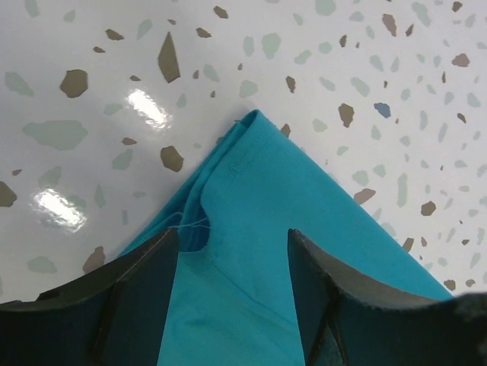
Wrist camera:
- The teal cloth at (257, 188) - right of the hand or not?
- yep
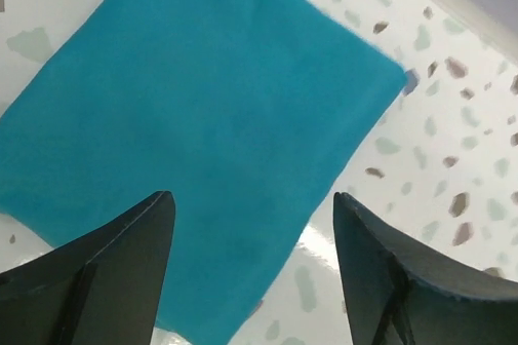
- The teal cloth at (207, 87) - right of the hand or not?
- nope
